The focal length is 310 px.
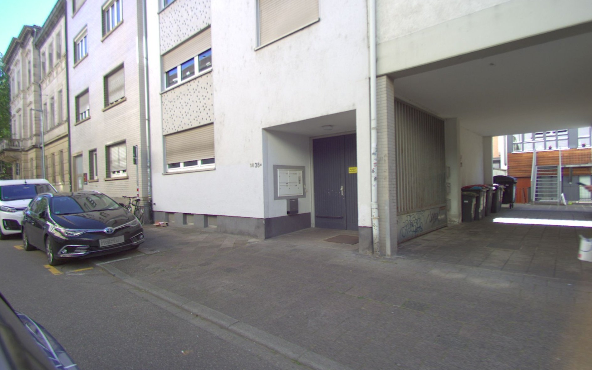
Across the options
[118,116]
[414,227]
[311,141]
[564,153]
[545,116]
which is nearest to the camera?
[414,227]

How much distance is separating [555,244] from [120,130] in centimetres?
1449

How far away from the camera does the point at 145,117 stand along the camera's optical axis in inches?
456

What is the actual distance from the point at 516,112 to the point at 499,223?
316 cm

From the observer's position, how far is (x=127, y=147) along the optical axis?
40.7ft

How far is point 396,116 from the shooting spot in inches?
231

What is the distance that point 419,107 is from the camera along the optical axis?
290 inches

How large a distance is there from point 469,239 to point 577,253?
1.81 metres

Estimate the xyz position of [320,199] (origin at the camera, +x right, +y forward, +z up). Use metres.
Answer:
(0.70, 8.96, -0.40)

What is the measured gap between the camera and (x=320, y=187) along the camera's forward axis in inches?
354

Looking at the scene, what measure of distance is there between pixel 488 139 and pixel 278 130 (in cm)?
1053

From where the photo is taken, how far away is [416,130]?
7.23m

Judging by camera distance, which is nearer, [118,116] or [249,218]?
[249,218]

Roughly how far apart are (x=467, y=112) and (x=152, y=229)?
1046 cm

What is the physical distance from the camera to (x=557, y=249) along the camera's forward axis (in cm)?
566

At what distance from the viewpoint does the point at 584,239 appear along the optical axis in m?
6.57

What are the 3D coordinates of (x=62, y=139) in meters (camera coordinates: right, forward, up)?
(-15.04, 19.77, 2.85)

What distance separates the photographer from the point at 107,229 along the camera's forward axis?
639cm

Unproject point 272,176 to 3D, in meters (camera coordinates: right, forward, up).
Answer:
(-0.59, 7.92, 0.22)

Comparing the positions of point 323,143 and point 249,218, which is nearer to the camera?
point 249,218

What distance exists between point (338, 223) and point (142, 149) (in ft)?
26.3

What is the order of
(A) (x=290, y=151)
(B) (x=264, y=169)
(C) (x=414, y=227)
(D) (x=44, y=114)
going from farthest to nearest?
(D) (x=44, y=114) > (A) (x=290, y=151) > (B) (x=264, y=169) > (C) (x=414, y=227)

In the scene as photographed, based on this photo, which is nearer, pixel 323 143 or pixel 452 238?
pixel 452 238
